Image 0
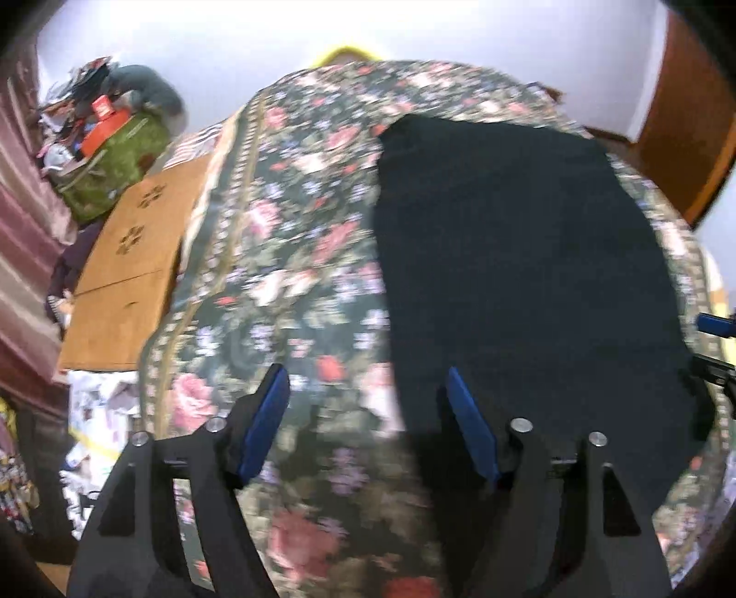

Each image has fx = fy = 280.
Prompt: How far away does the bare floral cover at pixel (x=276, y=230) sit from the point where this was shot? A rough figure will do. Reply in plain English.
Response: The depth is 36 centimeters.

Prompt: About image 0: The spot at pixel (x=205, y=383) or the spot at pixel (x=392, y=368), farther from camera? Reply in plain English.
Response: I'd go with the spot at pixel (x=205, y=383).

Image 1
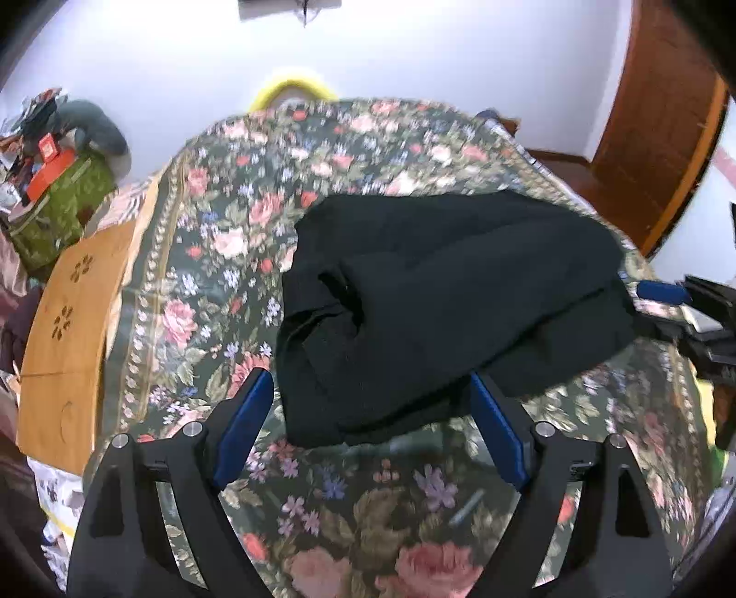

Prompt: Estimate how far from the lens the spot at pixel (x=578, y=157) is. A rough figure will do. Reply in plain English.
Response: Close to 157 centimeters.

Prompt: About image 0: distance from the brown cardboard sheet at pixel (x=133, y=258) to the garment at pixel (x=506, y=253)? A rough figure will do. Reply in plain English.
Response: About 56 centimeters apart.

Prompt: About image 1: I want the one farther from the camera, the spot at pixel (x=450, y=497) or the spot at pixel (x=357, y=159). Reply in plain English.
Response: The farther one is the spot at pixel (x=357, y=159).

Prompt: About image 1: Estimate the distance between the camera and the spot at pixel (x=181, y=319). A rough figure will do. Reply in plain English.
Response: Roughly 29 centimeters from the viewpoint.

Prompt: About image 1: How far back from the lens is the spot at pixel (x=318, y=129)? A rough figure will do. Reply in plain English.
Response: I'd say 47 centimeters.

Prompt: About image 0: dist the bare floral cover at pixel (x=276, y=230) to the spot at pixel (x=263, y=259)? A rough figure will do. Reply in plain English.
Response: It comes to 5 centimeters.

